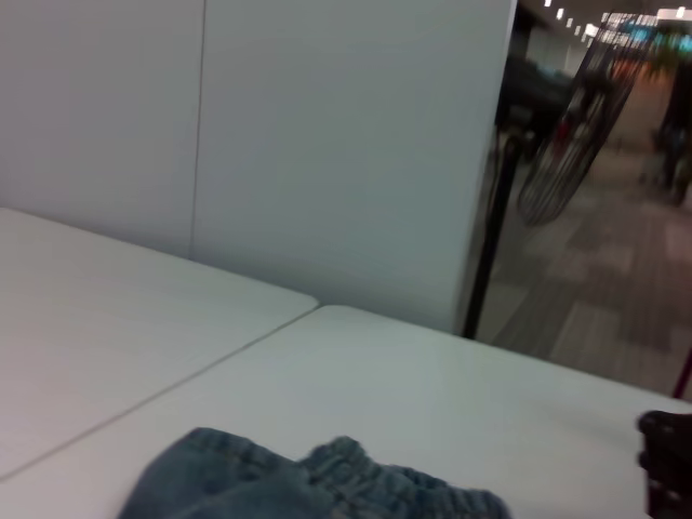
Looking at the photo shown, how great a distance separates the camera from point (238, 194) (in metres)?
0.905

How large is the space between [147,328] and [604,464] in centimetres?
45.6

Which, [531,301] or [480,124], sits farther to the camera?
[531,301]

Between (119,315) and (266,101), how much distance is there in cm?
33.0

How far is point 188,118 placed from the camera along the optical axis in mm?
907

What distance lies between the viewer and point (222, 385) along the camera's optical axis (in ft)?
1.959

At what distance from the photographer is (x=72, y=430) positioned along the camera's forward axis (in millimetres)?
506

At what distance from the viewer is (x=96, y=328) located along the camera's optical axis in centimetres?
68.5

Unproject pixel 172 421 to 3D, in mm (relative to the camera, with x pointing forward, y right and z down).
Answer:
(533, -134, 128)

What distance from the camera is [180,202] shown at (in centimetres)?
94.9

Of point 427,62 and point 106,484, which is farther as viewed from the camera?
point 427,62

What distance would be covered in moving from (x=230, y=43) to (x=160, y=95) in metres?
0.134

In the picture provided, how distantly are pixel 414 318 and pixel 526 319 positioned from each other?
1791mm

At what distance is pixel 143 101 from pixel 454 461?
2.193 ft

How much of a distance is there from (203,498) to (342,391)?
0.206 metres

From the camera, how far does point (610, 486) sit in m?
0.508

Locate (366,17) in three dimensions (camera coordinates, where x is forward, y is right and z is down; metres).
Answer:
(0.778, 0.032, -0.288)

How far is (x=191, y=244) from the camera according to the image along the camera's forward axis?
957 mm

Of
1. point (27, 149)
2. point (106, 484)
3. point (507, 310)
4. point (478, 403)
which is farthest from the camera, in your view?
point (507, 310)

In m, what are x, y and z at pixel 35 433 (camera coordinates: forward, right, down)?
(0.498, -0.227, 0.128)

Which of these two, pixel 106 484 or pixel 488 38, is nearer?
pixel 106 484

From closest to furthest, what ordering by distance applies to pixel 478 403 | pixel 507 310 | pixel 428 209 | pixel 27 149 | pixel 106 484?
pixel 106 484, pixel 478 403, pixel 428 209, pixel 27 149, pixel 507 310

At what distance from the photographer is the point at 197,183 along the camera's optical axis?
0.927 m
